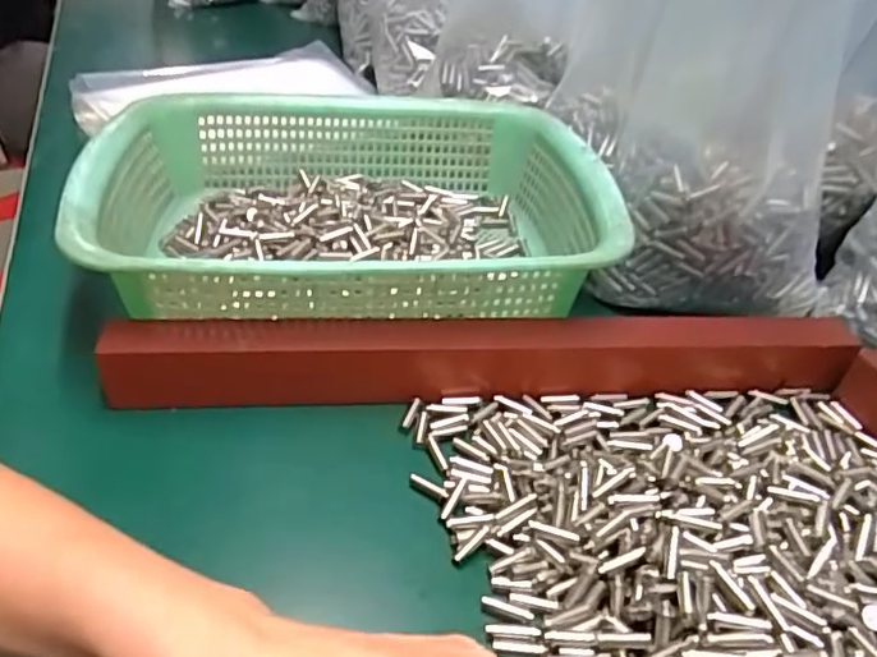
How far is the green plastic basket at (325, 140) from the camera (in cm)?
43.5
